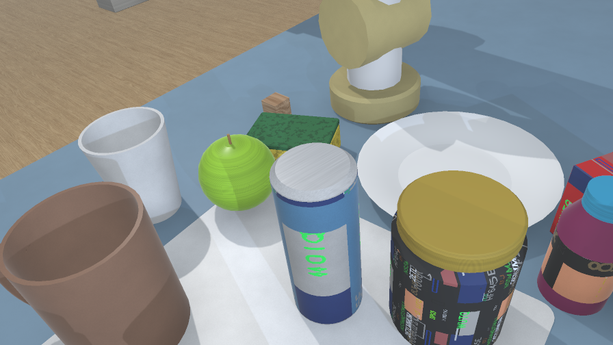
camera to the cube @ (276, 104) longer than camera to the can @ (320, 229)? Yes
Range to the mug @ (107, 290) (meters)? About 0.261 m
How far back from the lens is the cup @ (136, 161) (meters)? About 0.376 m
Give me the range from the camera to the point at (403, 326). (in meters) About 0.302 m
